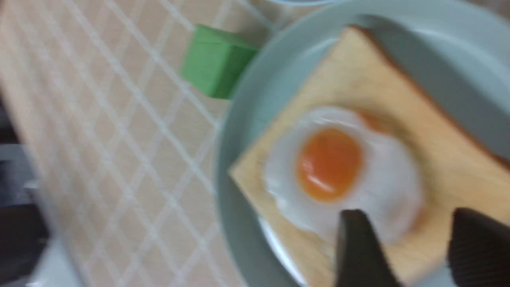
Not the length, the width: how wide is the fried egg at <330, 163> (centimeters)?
Best guess: 8.0 centimeters.
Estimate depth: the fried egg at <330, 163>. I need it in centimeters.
Approximately 18.1 centimeters.
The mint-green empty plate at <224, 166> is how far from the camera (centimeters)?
Maybe 24.0 centimeters.
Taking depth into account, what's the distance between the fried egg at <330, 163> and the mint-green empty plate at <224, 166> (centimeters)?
It comes to 8.4 centimeters.
